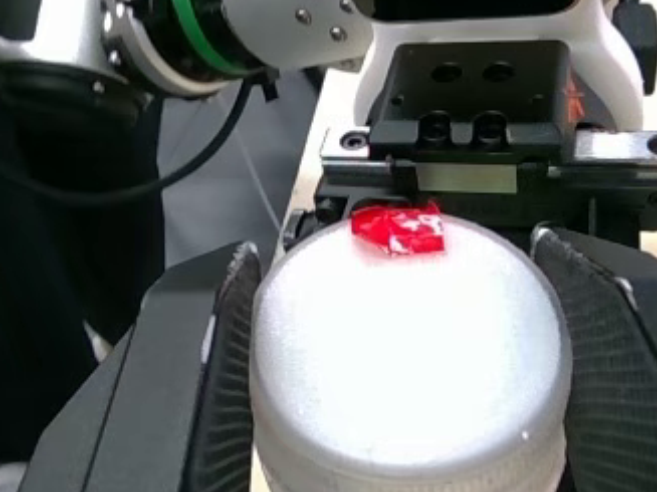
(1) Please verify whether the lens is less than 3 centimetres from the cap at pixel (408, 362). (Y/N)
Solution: N
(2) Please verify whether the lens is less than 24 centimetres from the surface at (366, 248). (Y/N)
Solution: Y
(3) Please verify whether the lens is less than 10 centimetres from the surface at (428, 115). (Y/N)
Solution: N
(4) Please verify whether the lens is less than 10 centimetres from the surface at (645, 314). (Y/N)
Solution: Y
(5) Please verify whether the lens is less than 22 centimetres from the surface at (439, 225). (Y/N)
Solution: Y
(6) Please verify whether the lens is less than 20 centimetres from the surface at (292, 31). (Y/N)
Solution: N
